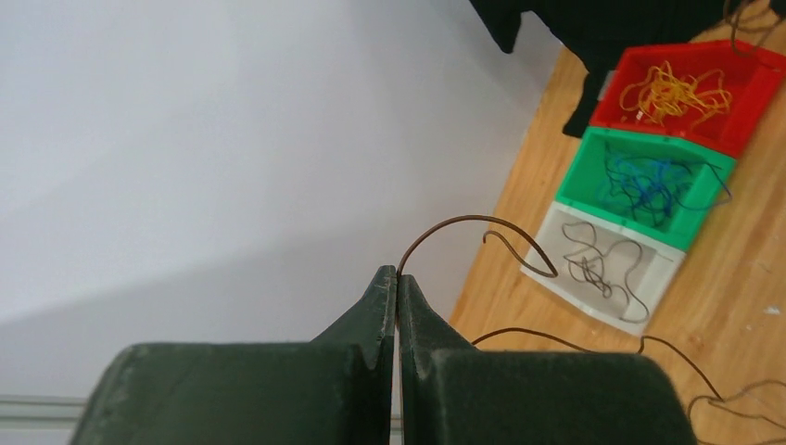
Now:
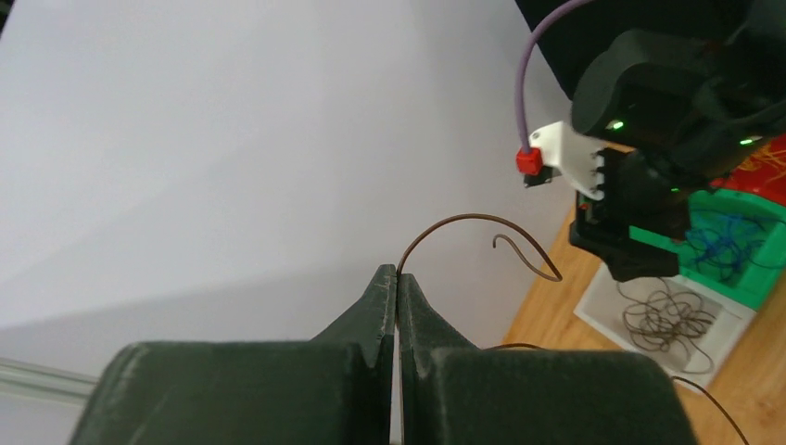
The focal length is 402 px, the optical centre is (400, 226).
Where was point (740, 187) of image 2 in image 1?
[668, 132]
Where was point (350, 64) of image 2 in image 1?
[266, 24]
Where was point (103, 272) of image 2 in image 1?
[0, 278]
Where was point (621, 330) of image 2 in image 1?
[565, 283]
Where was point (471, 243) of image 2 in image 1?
[416, 209]
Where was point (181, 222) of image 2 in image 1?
[90, 213]
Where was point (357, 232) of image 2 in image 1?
[294, 208]
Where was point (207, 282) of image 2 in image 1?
[132, 276]
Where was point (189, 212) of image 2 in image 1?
[99, 202]
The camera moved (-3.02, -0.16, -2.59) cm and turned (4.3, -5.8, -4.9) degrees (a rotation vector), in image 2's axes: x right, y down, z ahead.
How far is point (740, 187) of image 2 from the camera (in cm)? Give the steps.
Match in image 1: (668, 132)
Lens distortion: small
Corrected for the turn = (668, 132) rotated by (-4.3, 5.8, 4.9) degrees = (734, 184)
Disparity in x = 734 - 740 = -6 px, too small to triangulate
Estimated depth ≈ 48.4 cm
